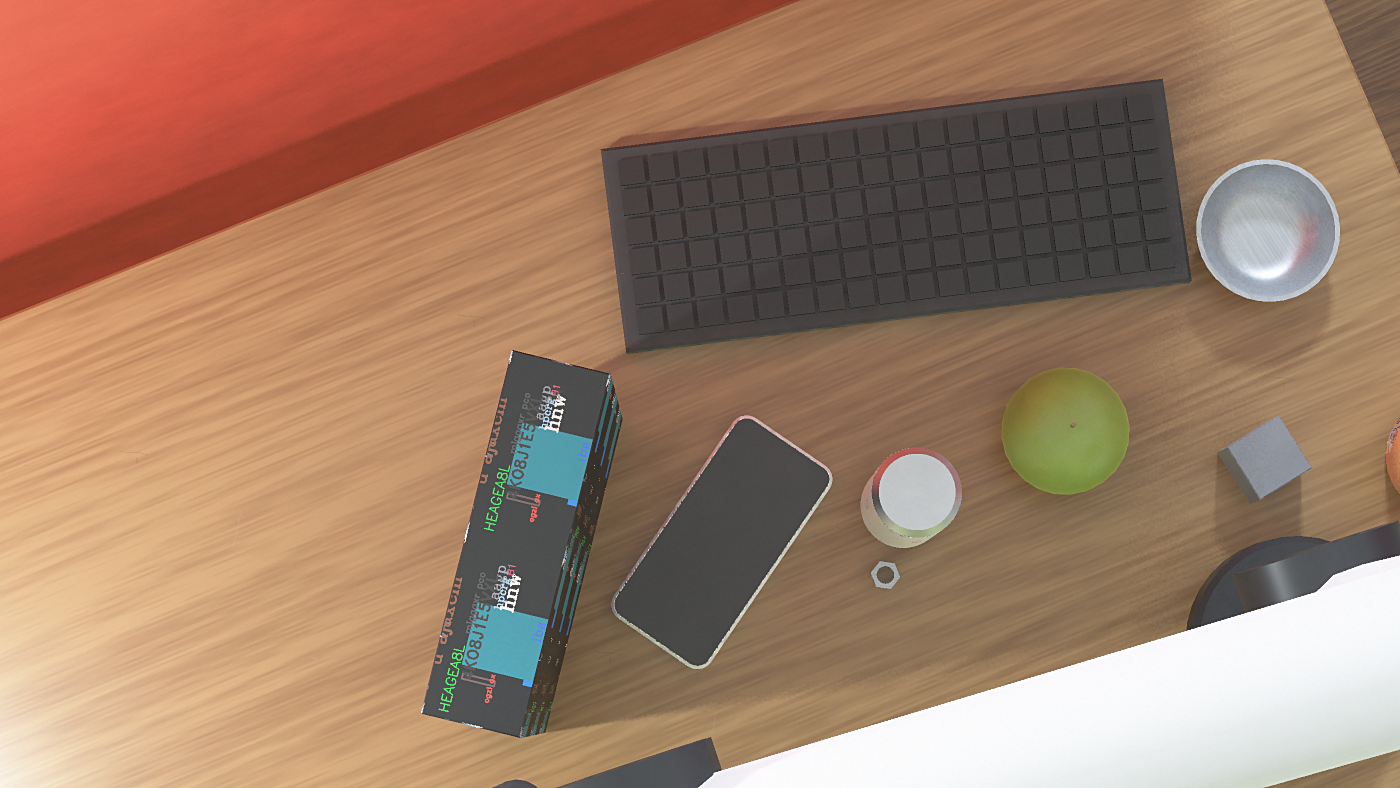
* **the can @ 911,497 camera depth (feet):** 6.1
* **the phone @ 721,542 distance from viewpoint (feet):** 6.5
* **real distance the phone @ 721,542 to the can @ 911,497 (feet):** 0.6
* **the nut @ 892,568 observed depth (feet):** 6.5
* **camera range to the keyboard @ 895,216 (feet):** 6.5
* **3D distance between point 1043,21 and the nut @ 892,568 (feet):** 1.2
